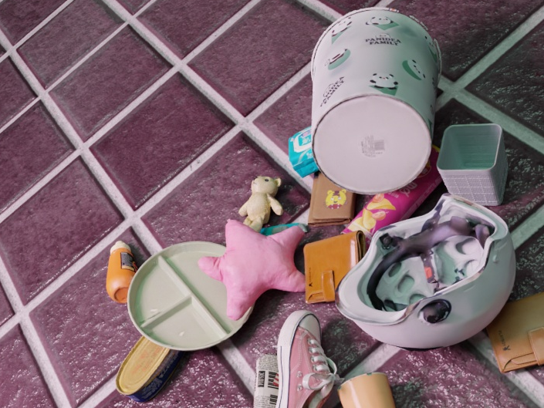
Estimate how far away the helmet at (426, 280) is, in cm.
102.8
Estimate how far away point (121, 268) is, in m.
1.36
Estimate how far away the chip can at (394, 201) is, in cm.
118.6
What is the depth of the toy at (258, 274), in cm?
122.4
